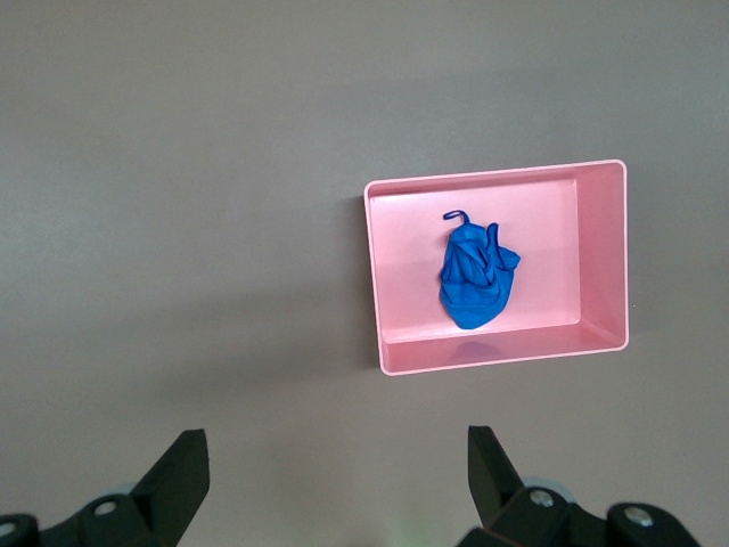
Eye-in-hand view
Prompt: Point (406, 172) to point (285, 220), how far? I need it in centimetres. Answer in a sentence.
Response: The distance of point (406, 172) from point (285, 220) is about 18.1cm.

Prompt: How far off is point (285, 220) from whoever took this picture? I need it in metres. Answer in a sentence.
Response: The distance from the camera to point (285, 220) is 0.617m.

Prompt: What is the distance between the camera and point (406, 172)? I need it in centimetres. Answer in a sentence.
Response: Looking through the camera, point (406, 172) is about 61.4cm away.

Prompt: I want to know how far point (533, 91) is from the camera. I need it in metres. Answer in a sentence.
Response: The distance between the lens and point (533, 91) is 0.604m.

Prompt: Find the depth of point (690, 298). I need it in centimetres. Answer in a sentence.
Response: The range from the camera to point (690, 298) is 65.7cm.

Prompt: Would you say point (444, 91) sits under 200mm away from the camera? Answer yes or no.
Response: No

